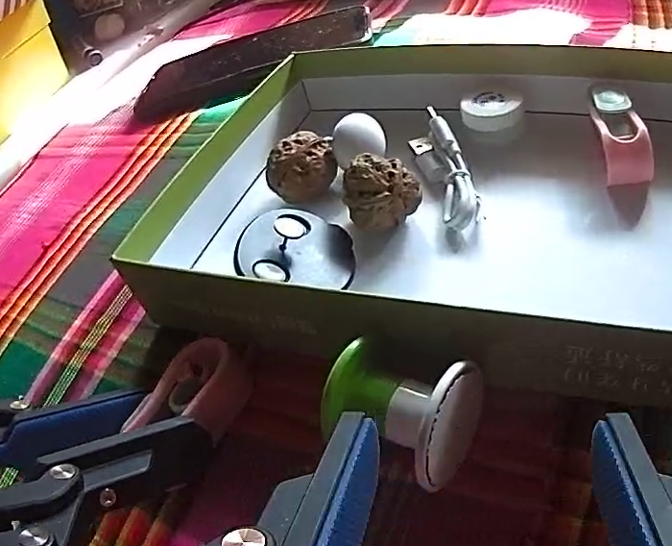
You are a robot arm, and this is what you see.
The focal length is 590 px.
The real-world distance between the green-and-white spool near (403, 405) and the small white roll near (492, 109) is approximately 5.5 inches.
In this photo, of pixel (567, 342) and the black disc near (295, 251), the one closer to the camera is pixel (567, 342).
The depth of pixel (12, 154) minus the depth of the pink clip near (202, 376) comes out to 9.3 inches.
